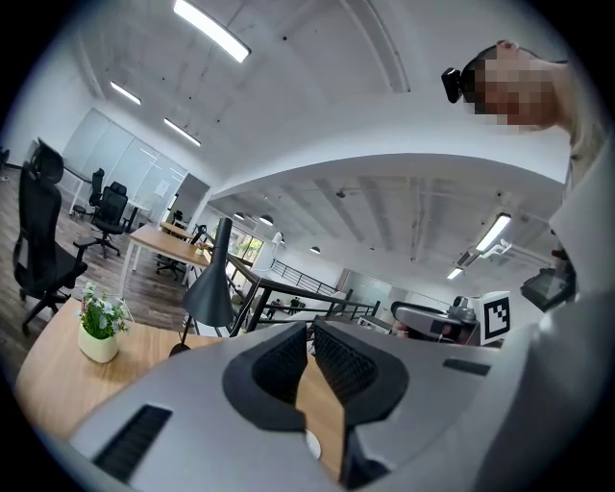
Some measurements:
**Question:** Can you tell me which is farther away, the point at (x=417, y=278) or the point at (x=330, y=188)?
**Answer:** The point at (x=417, y=278) lies farther out.

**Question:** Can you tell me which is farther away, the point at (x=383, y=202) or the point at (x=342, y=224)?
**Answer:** The point at (x=342, y=224) lies farther out.

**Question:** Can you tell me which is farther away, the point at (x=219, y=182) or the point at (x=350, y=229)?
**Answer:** The point at (x=350, y=229) lies farther out.

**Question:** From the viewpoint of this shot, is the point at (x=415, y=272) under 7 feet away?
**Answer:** no

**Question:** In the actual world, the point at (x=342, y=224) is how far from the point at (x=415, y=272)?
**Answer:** ~11.6 feet

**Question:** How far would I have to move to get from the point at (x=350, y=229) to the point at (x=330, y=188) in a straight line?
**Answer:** About 6.6 feet.

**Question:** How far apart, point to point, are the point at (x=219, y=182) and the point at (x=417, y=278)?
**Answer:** The distance is about 26.4 feet.

